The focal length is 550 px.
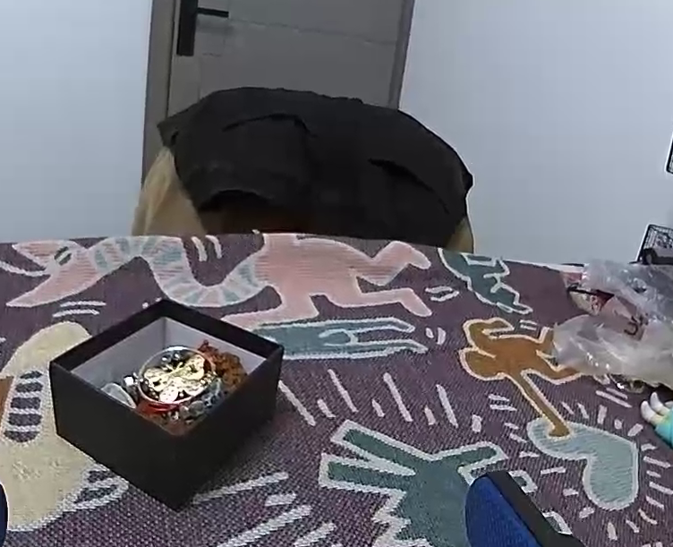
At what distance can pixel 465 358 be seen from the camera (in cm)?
50.7

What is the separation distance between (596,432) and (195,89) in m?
1.575

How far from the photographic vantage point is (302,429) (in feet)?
1.238

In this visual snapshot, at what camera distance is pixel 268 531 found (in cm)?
28.8

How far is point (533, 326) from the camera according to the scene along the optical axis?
1.993 ft

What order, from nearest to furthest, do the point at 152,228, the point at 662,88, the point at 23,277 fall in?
the point at 23,277, the point at 152,228, the point at 662,88

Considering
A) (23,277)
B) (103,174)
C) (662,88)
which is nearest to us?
(23,277)

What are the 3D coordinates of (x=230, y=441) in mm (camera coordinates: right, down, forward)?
(-64, 104, 325)

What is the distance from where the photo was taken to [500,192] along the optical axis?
147.8 centimetres

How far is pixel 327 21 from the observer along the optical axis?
173.4cm

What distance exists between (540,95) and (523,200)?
0.278m

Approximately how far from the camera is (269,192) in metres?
0.757

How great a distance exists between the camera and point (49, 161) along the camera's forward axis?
157.3 centimetres

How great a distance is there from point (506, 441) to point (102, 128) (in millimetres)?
1596

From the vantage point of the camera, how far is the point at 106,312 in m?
0.466

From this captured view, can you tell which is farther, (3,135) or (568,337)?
(3,135)

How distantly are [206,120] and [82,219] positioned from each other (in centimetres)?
113.4

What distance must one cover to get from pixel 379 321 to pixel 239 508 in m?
0.279

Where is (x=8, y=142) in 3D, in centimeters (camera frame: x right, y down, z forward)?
(-101.4, -43.7, 148.5)

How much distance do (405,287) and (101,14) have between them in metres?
1.391

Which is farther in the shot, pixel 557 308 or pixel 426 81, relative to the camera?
pixel 426 81

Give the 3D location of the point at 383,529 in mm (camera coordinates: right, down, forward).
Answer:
(33, 152, 306)
